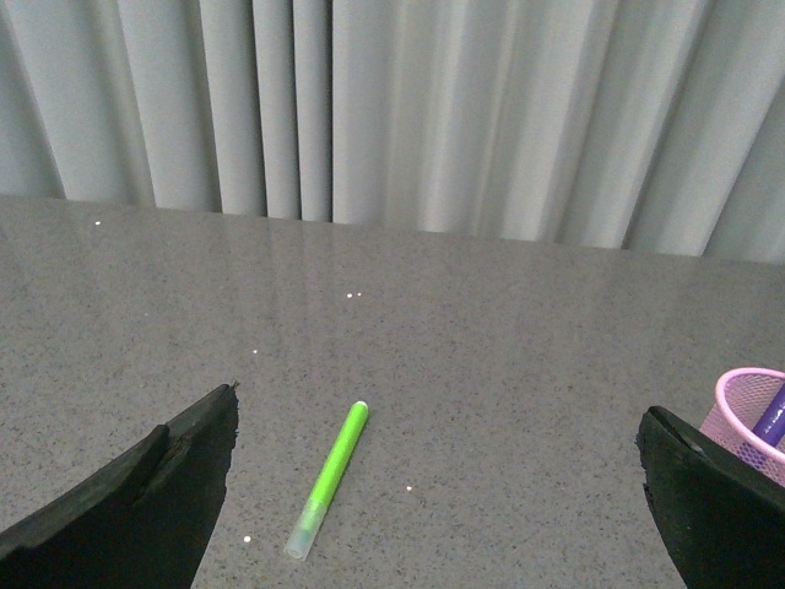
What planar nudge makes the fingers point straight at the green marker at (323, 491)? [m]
0.056 meters left and 0.212 meters down
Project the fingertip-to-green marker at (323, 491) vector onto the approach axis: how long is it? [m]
0.149 meters
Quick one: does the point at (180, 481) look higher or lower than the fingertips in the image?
lower
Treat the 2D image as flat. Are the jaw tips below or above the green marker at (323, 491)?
above
